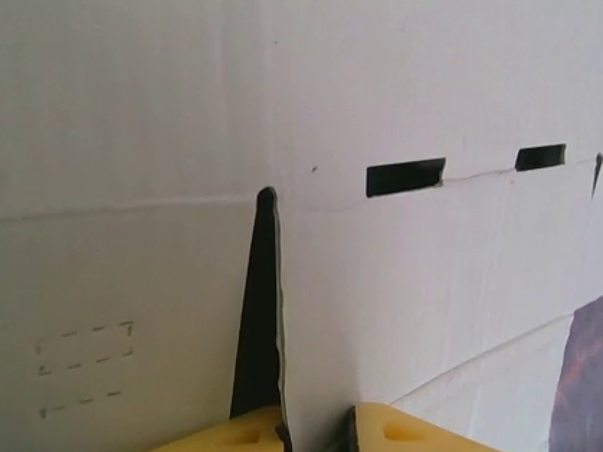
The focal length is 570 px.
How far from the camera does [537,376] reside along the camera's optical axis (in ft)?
0.48

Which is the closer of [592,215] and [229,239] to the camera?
[229,239]

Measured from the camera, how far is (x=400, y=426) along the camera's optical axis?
0.08 metres

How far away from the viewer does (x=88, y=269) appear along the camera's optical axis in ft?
0.22

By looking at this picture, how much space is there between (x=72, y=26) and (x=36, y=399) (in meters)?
0.04

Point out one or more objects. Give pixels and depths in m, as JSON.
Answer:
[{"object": "thin card", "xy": [292, 91], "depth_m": 0.082}]

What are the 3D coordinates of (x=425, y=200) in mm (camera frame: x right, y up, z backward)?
(22, 5, -101)

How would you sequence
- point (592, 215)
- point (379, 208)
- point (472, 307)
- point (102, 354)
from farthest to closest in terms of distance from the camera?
point (592, 215), point (472, 307), point (379, 208), point (102, 354)

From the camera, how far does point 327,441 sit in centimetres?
9.3

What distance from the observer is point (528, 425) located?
0.486 feet

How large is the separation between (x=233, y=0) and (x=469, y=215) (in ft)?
0.20

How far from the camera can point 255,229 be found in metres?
0.08

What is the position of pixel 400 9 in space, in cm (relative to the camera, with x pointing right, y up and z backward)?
(1.7, 3.6, -9.4)

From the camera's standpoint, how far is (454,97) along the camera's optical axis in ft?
0.34

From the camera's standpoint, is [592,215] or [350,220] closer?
[350,220]

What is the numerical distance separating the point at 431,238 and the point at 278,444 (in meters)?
0.05

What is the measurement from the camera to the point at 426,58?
0.10 meters

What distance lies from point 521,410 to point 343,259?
3.33 inches
